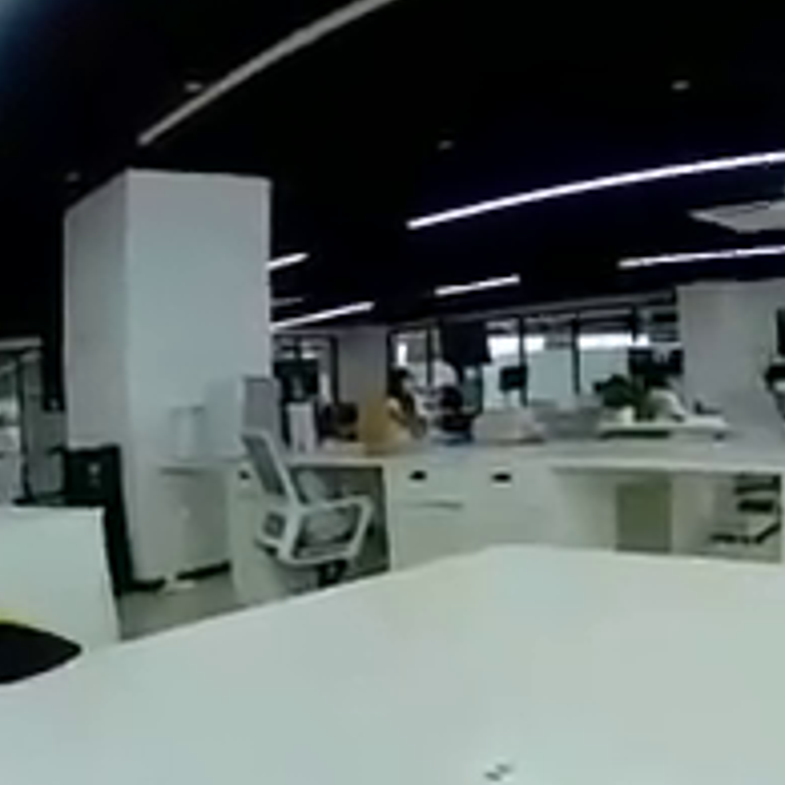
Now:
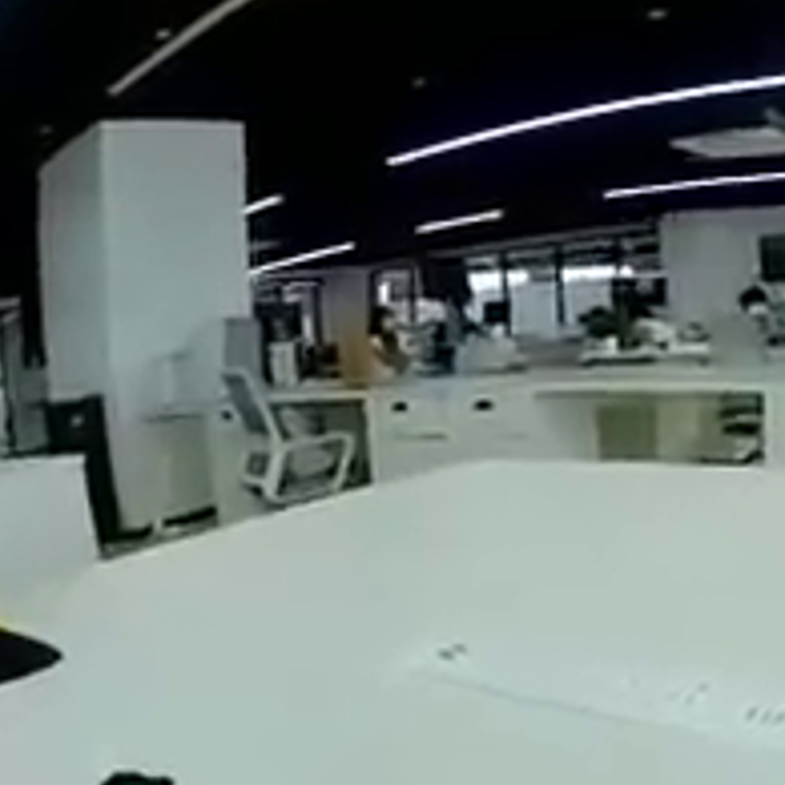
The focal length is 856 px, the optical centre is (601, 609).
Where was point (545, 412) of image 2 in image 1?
[562, 486]
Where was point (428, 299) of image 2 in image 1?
[445, 362]
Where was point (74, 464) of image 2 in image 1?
[92, 518]
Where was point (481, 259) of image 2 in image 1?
[499, 324]
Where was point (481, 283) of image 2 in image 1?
[498, 348]
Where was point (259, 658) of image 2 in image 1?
[301, 764]
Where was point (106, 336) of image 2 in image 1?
[125, 385]
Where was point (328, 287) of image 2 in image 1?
[346, 346]
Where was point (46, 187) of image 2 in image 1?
[70, 232]
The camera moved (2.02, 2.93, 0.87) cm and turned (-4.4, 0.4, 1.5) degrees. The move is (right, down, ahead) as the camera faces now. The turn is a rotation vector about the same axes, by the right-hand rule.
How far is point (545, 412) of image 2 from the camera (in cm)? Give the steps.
Same point in image 1: (562, 486)
Lens distortion: small
Without the rotation = (562, 486) rotated by (4.4, -0.4, -1.5) degrees = (551, 419)
Parallax in y = 419 - 412 = 7 px, too small to triangulate
Depth by eye ≈ 265.8 cm
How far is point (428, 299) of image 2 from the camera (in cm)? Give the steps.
Same point in image 1: (445, 362)
Lens distortion: too large to triangulate
Depth by eye ≈ 465.8 cm
